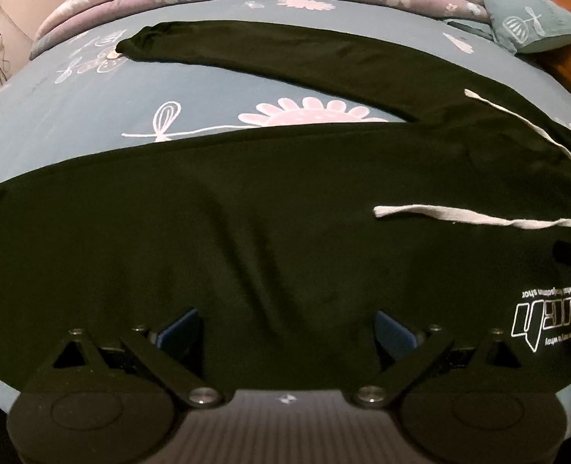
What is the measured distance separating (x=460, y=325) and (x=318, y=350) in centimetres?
8.9

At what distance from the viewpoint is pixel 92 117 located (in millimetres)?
271

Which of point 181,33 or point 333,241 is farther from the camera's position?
point 181,33

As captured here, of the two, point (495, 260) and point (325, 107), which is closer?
point (495, 260)

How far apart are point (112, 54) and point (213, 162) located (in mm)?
460

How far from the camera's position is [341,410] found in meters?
0.055

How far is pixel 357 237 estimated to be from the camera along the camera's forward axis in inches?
6.85

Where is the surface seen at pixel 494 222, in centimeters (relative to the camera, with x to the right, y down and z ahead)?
(16.2, -0.9, 18.0)

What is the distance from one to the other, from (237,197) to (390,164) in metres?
0.119

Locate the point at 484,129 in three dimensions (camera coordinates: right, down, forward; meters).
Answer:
(0.224, -0.119, 0.252)

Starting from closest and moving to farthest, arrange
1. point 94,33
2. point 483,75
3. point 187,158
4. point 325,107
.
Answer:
1. point 187,158
2. point 325,107
3. point 483,75
4. point 94,33

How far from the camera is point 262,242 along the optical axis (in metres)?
0.171

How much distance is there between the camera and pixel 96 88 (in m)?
0.320

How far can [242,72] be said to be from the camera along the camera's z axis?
1.020 feet

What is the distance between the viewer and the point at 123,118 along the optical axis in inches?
10.28

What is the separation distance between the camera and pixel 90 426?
0.130ft

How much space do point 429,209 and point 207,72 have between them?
0.987 feet

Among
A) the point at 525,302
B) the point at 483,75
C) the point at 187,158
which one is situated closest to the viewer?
the point at 525,302

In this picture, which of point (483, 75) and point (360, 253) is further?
point (483, 75)

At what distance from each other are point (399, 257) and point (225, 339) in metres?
0.113

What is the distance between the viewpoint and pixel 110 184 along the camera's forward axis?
0.651ft

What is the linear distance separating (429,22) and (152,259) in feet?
3.015

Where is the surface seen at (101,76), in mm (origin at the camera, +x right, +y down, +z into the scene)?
(-302, -259, 347)
